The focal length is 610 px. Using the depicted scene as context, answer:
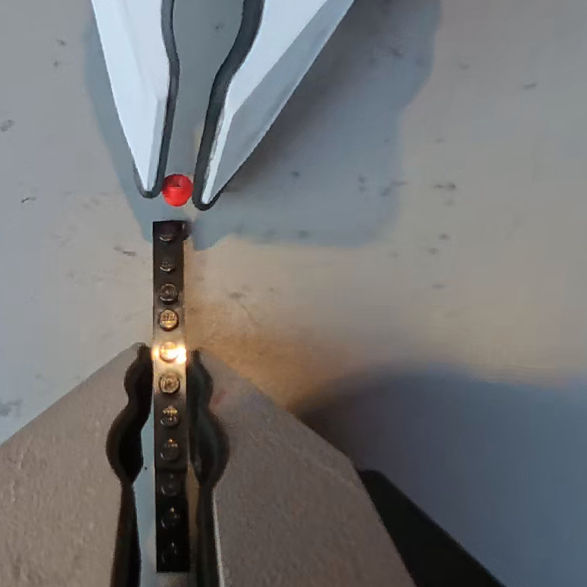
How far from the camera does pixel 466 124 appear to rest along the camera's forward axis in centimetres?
18.7

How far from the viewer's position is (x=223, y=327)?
156mm

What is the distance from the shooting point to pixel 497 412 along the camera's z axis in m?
0.159

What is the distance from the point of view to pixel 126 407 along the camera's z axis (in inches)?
4.07

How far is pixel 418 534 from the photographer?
8.4 centimetres

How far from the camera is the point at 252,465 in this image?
9.3 centimetres

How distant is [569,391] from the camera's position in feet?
0.537

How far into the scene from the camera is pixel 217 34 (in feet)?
0.611
